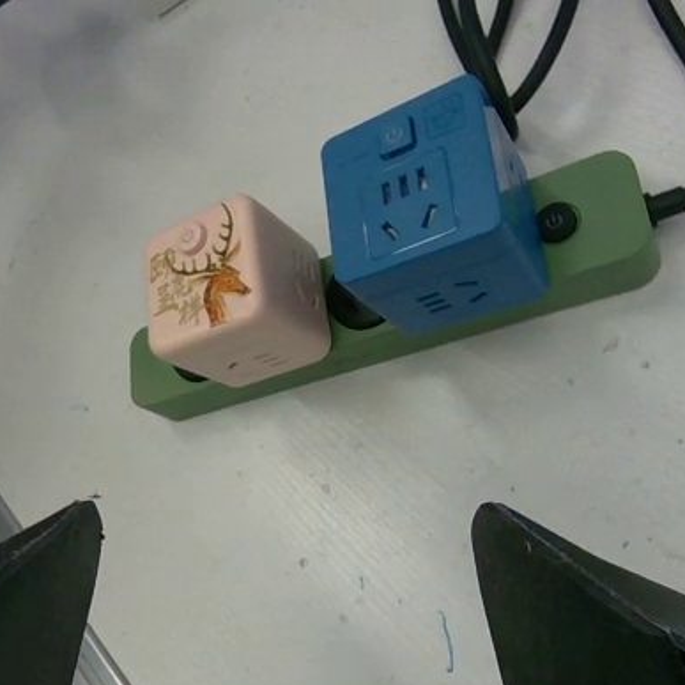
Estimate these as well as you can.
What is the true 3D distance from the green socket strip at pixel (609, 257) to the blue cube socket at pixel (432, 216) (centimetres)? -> ~7.6 cm
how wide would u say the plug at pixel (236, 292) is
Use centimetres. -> I'd estimate 7.4 cm.
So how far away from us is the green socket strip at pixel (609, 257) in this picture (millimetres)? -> 250 mm from the camera.
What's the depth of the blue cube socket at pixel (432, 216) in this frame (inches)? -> About 8.7 in.
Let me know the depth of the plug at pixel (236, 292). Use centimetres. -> Looks like 25.9 cm.
